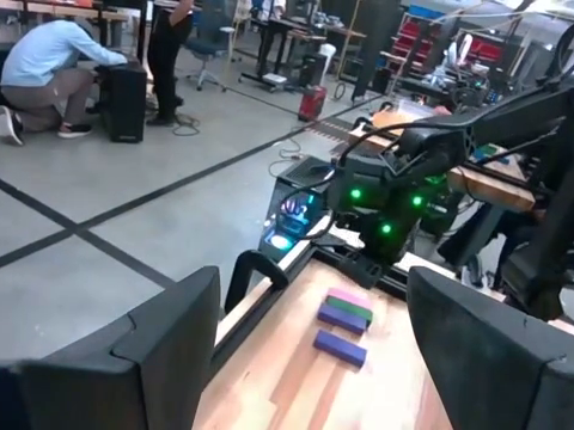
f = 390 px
point <10, 134> camera distance = 8.1 ft.
depth reading for point <68, 191> = 7.3 ft.
depth reading for point <537, 382> = 0.2 ft.
line length point <262, 79> to point <68, 191> = 12.6 ft.
